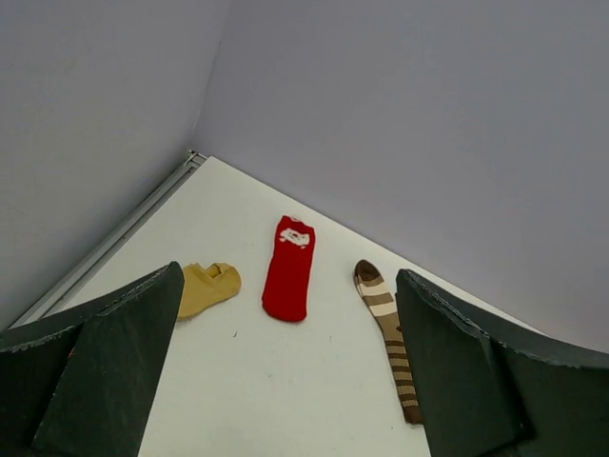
| gripper opening for the red sock located at (x=284, y=295) | 3 inches |
| Euclidean distance the red sock located at (x=284, y=295) to the brown-and-tan striped sock located at (x=371, y=286) | 8 inches |
| the brown-and-tan striped sock located at (x=371, y=286) or the red sock located at (x=284, y=295) in front | the red sock |
